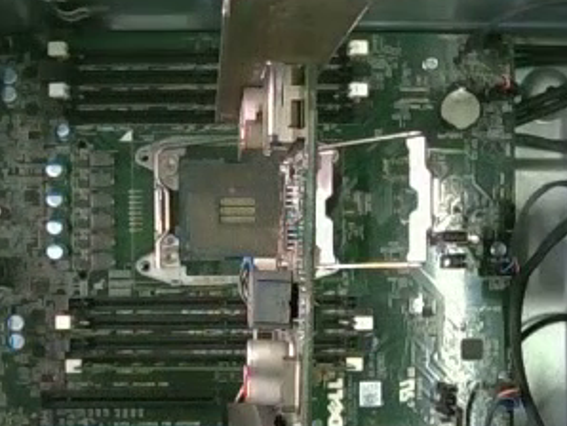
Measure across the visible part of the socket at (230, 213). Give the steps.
True size ≈ 5.0 cm
Endpoints: (230, 158), (230, 257)
Size in the image = 257 - 158 = 99 px
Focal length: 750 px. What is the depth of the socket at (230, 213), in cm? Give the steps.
Depth = focal length × true size / size in the image = 750 × 5.0 / 99 = 37.9 cm
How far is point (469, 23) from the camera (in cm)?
37.0
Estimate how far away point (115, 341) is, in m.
0.383
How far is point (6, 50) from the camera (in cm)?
37.9
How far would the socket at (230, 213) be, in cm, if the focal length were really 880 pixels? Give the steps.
Depth = focal length × true size / size in the image = 880 × 5.0 / 99 = 44.4 cm
